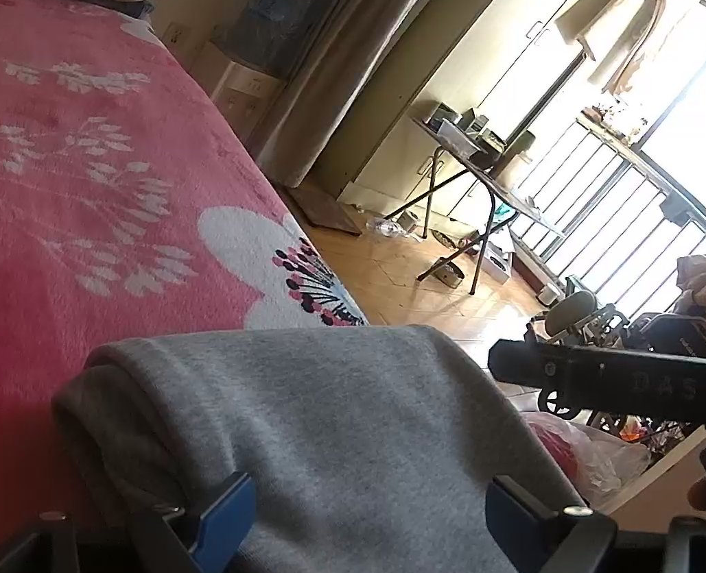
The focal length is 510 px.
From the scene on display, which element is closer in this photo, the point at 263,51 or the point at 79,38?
the point at 79,38

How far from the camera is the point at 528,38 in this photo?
1.890 metres

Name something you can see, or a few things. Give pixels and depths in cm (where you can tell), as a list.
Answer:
- folded grey garment (336, 447): 19.1 cm
- folding table (463, 166)

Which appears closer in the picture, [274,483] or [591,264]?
[274,483]

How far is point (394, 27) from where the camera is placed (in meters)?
1.546

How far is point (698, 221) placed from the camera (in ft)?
7.612

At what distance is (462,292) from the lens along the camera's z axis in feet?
7.063

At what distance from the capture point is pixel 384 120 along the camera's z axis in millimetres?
1945

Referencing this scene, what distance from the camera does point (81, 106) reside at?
367 millimetres

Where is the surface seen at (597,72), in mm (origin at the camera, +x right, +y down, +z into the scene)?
(1171, -1099, 2179)

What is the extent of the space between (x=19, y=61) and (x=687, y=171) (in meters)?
3.041

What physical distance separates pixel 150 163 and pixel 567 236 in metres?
2.900

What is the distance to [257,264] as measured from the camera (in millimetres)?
334

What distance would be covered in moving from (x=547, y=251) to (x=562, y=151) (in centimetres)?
62.3

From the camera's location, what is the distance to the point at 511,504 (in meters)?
0.113

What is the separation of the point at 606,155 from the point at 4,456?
3182 millimetres

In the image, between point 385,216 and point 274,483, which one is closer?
point 274,483

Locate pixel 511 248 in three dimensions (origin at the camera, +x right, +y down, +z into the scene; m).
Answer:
(0.862, -0.226, 2.735)
